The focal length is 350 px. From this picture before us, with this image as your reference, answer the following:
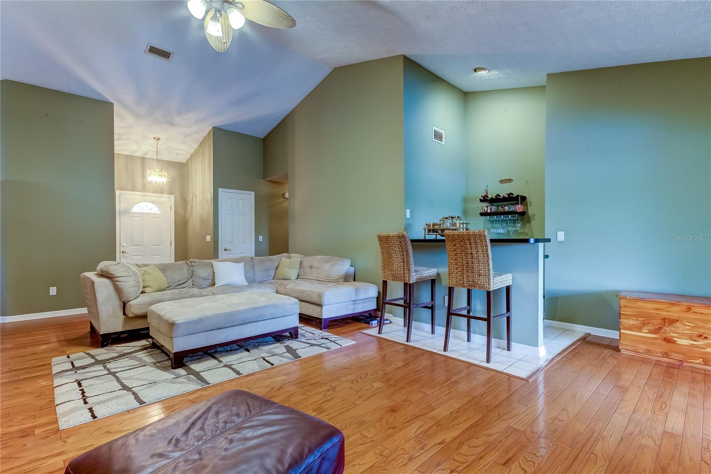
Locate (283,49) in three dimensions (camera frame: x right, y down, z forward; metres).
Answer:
(-1.00, -2.60, 4.80)

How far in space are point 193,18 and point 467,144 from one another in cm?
408

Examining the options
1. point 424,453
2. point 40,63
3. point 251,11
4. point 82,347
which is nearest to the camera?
point 424,453

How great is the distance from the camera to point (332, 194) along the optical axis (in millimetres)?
5438

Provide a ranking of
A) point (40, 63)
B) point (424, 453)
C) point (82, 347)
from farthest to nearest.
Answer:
1. point (40, 63)
2. point (82, 347)
3. point (424, 453)

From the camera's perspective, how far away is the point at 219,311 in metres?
3.09

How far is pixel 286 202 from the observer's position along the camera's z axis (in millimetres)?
8008

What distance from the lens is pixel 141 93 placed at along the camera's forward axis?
5148 mm

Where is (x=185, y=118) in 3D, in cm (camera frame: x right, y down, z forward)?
(-298, -209, 609)

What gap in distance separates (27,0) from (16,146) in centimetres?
210

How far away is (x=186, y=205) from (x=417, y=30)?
6.38 meters

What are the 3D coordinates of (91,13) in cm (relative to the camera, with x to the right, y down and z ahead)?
(-284, -240, 372)

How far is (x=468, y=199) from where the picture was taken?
548 centimetres

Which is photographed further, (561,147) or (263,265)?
(263,265)

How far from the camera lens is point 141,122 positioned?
19.8 feet

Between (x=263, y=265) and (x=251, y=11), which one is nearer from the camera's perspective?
(x=251, y=11)

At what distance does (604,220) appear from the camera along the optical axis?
387 centimetres

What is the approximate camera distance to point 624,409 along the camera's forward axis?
222cm

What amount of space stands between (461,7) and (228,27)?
2061 mm

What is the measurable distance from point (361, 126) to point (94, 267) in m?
4.57

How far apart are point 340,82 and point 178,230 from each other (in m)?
5.12

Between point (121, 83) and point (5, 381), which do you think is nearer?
point (5, 381)

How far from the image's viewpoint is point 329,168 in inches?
217
